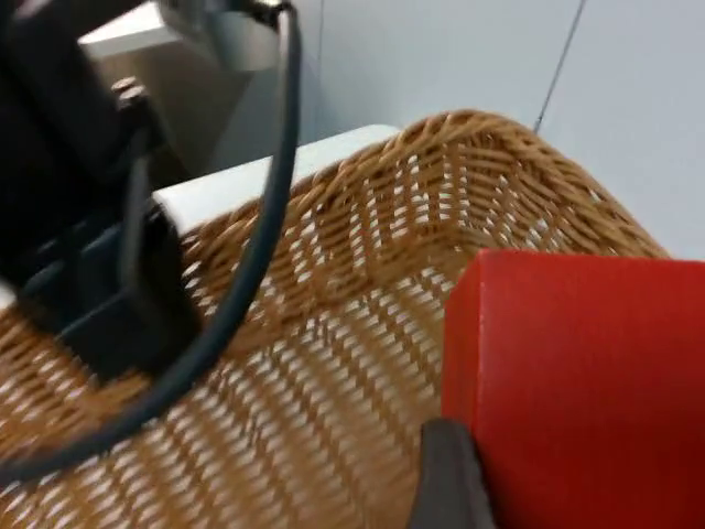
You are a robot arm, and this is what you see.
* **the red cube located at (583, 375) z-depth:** 106 millimetres.
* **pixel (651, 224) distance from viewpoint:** 583 millimetres.
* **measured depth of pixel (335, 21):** 924 millimetres.
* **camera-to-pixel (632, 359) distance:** 106 millimetres.
